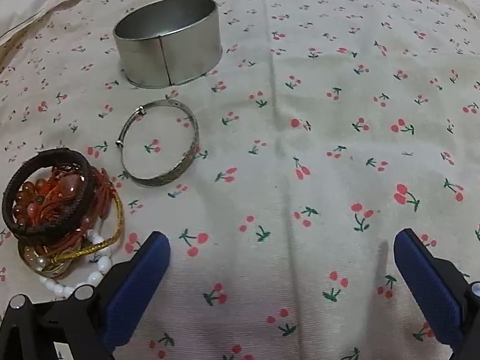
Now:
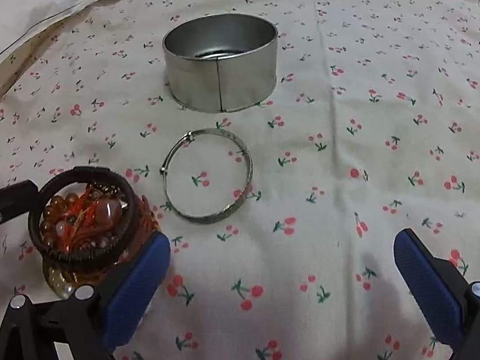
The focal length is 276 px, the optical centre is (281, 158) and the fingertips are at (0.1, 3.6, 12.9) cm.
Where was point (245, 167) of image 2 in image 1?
[192, 131]
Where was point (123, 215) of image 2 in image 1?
[83, 185]
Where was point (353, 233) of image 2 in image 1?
[292, 176]
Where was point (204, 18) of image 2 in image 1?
[152, 4]
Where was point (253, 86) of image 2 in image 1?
[200, 60]
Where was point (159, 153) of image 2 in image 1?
[115, 129]
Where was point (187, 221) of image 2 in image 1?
[142, 185]
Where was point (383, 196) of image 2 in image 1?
[327, 143]
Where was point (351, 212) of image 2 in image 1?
[290, 157]
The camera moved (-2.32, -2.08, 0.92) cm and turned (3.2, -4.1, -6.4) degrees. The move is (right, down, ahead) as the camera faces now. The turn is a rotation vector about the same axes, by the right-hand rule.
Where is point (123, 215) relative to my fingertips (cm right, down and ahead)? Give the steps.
Same point in image 1: (83, 185)
Lens distortion: too large to triangulate
Depth by eye ≈ 13.5 cm
Right of the camera ≈ -8.9 cm
Down from the camera ≈ 3.2 cm
Offset = (right, down, depth) - fingertips = (-8.9, 3.2, 13.5) - (0.1, 3.6, 12.9) = (-9.0, -0.4, 0.6) cm
Between the fingers? no
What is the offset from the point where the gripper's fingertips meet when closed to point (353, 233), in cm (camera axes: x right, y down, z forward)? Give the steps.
Same point in image 1: (292, 176)
Lens distortion: too large to triangulate
Depth by eye ≈ 14.1 cm
Right of the camera ≈ 3.9 cm
Down from the camera ≈ 4.0 cm
Offset = (right, down, depth) - fingertips = (3.9, 4.0, 14.1) - (0.1, 3.6, 12.9) = (3.8, 0.4, 1.2) cm
Between the fingers? maybe
